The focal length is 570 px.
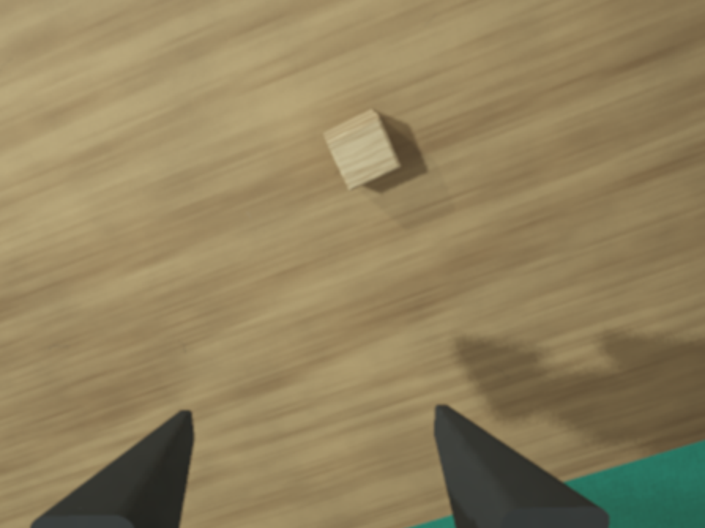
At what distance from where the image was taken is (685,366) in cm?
34.9

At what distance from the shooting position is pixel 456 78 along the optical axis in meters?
0.270

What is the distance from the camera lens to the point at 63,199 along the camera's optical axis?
0.886 feet

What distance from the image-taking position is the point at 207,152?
10.61 inches

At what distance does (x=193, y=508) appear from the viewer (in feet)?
1.163

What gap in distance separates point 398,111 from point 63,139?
16.2 cm

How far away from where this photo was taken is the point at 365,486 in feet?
1.184

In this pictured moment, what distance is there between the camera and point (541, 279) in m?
0.317

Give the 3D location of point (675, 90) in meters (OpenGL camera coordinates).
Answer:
(0.153, 0.083, -0.285)

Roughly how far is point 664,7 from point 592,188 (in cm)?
8.7

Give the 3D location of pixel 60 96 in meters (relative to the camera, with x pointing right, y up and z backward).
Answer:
(-0.138, 0.079, -0.251)

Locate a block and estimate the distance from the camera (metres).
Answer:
(361,150), 0.252 metres

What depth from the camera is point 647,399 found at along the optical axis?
0.356 metres
